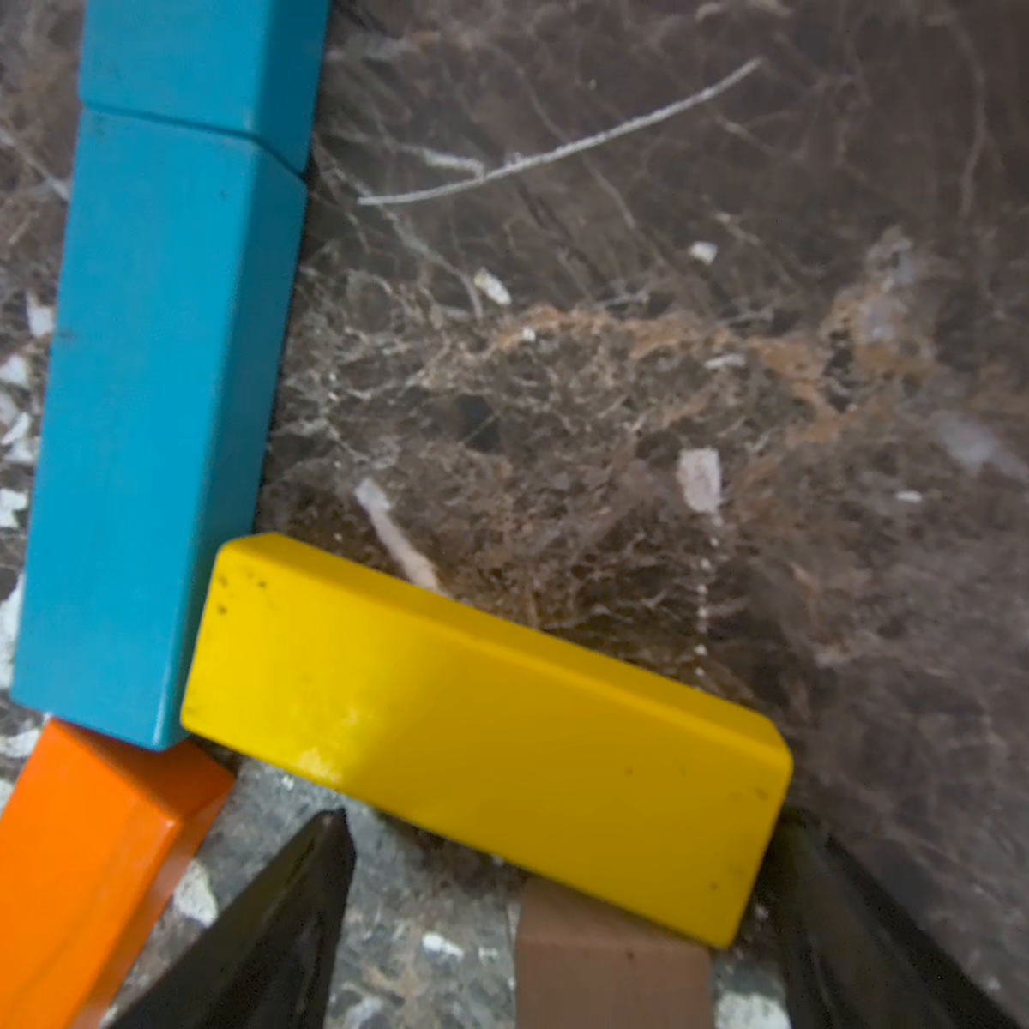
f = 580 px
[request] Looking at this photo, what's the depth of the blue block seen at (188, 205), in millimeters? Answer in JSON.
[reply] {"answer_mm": 84}
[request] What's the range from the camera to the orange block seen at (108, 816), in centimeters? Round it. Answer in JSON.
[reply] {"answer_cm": 10}
